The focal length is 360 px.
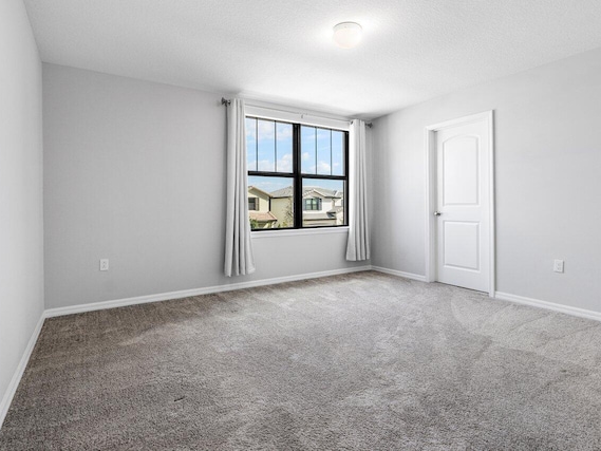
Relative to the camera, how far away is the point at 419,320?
3.14 meters

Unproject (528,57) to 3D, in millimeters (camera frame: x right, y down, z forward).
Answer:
(2120, -1560, 3308)

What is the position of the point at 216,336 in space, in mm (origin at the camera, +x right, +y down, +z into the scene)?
(-660, 867, 2816)

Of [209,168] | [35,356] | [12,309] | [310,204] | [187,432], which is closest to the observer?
[187,432]

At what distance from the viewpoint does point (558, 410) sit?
5.64 ft

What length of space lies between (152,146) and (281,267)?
2.17 metres

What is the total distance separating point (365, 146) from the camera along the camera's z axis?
5534mm

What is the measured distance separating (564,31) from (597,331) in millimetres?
2397

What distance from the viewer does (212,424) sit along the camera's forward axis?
166 cm

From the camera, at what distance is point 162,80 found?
3.89 metres

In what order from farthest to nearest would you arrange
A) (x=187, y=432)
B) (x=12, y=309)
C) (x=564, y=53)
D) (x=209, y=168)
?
(x=209, y=168)
(x=564, y=53)
(x=12, y=309)
(x=187, y=432)

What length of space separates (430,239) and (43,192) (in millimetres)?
4323

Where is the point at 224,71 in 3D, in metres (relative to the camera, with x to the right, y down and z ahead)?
(-0.77, -1.56, 3.64)

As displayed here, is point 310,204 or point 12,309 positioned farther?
point 310,204

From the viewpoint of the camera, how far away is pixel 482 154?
13.4ft

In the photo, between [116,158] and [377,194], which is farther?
[377,194]

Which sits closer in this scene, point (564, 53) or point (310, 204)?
point (564, 53)

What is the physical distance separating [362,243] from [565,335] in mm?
2940

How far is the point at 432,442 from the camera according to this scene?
1499 millimetres

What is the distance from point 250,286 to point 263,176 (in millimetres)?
1443

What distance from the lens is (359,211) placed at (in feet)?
17.6

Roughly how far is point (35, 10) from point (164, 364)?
8.61 ft

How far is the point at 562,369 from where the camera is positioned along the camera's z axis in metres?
2.16
